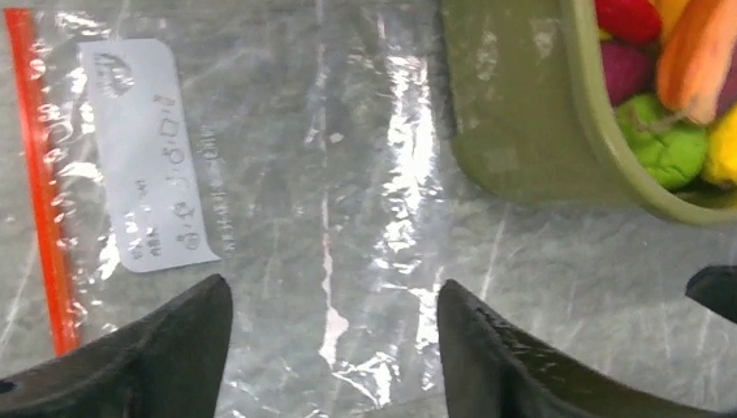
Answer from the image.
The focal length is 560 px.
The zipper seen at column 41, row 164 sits 12.4 in from the camera.
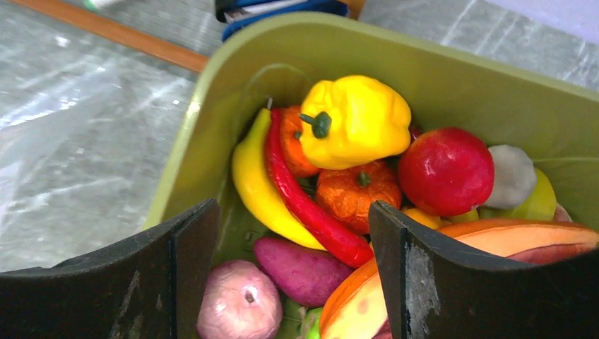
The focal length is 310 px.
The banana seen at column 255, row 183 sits 10.5 in from the camera.
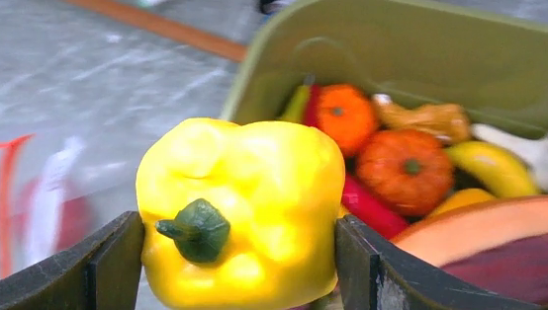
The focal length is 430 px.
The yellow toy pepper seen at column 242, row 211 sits 5.2 in from the camera.
